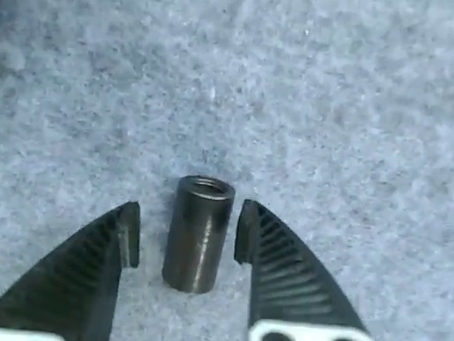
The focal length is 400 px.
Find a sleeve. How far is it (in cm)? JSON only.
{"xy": [198, 233], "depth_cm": 11.5}
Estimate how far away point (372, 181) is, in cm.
13.9
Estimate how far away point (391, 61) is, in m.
0.13
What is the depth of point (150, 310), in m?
0.15
